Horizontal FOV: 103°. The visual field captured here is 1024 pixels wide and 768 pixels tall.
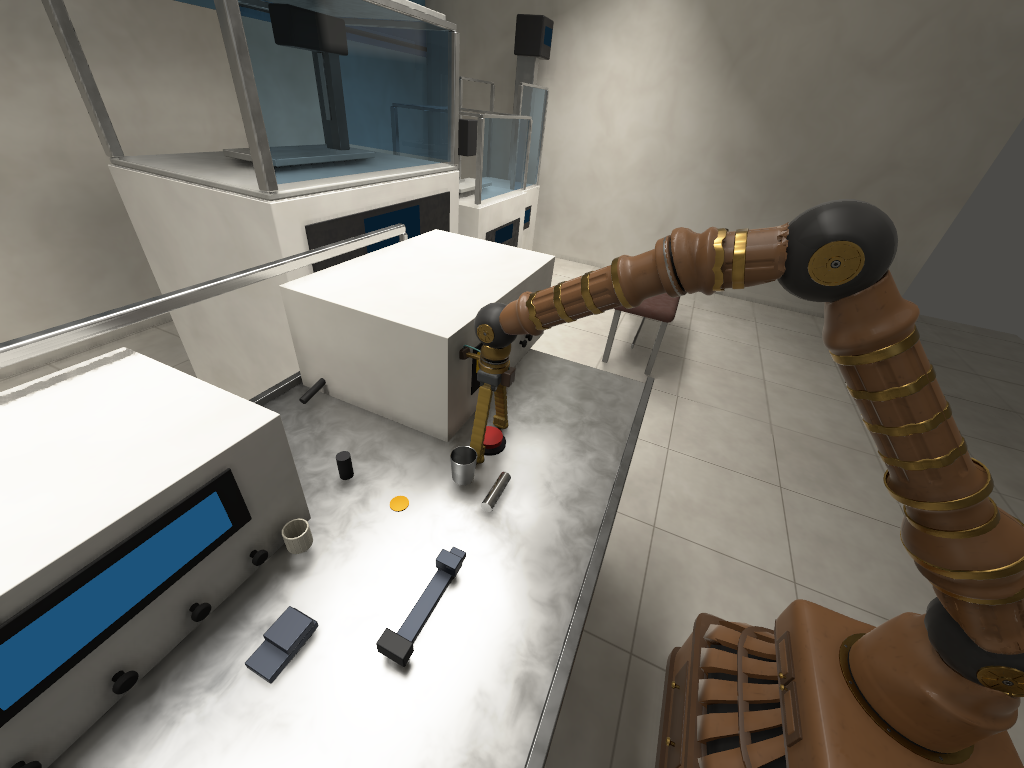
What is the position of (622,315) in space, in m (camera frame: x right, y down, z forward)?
(1.058, -0.656, 3.895)

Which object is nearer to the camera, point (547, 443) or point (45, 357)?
point (547, 443)

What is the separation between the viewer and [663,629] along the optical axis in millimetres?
1538

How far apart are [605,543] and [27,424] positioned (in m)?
0.951

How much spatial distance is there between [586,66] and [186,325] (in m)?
4.266

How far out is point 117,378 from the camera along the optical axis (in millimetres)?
698

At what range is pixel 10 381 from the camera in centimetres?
233.7

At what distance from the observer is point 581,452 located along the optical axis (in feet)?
3.426

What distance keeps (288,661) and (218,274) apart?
178.0 centimetres

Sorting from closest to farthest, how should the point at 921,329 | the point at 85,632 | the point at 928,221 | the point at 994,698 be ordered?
the point at 85,632 → the point at 994,698 → the point at 928,221 → the point at 921,329

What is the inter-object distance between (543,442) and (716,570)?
1.251m

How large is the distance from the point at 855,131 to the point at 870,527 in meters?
3.492

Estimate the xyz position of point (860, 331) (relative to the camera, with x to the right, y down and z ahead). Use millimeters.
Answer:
(442, -67, 515)

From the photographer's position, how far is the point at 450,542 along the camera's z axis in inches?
31.51

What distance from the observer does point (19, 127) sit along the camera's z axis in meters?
2.128

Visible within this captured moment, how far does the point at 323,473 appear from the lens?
91.2cm

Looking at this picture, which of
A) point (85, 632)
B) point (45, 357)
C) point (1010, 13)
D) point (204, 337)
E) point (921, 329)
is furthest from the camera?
point (921, 329)

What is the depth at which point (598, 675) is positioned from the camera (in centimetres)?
139.3

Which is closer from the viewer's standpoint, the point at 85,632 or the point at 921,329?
the point at 85,632

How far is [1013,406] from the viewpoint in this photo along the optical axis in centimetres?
315.8

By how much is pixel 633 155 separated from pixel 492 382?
4386 millimetres

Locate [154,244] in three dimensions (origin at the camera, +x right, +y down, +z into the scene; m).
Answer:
(-1.660, -0.648, 1.889)

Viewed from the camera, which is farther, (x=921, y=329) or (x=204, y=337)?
(x=921, y=329)
